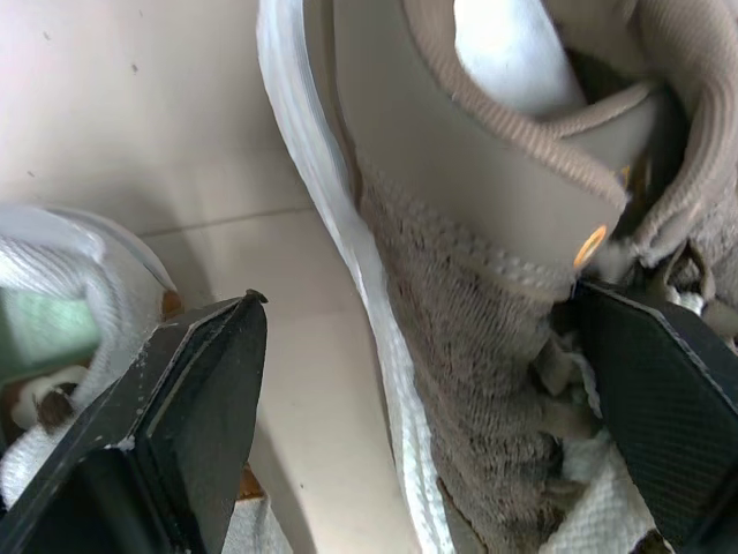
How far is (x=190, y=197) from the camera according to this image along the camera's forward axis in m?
0.145

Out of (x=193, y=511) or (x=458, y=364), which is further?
(x=458, y=364)

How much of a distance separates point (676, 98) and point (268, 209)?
11.1 centimetres

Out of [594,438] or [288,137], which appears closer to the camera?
[594,438]

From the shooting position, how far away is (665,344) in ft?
0.221

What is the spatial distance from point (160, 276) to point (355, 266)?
0.059m

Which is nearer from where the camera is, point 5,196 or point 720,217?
point 720,217

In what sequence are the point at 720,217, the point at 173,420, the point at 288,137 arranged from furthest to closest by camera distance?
the point at 288,137 → the point at 720,217 → the point at 173,420

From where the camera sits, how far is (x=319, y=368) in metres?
0.142

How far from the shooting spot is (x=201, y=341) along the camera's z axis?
7.2cm

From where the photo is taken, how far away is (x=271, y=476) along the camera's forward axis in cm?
13.6

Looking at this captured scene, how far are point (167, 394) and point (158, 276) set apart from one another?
83mm

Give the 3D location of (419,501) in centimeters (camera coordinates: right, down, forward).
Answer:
(1.3, 6.6, 13.0)

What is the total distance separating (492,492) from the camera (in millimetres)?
91

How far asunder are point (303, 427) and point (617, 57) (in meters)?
0.124

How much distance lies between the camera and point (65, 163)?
141 mm

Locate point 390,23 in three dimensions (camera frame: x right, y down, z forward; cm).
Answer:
(0.3, -3.8, 6.9)

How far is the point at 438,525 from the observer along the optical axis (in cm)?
12.7

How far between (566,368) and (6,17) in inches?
7.60

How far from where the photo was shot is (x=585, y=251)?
3.04 inches

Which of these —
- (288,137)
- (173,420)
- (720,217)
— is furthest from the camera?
(288,137)

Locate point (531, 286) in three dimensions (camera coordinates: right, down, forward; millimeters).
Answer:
(27, 3, 76)

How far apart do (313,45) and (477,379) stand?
0.267 feet
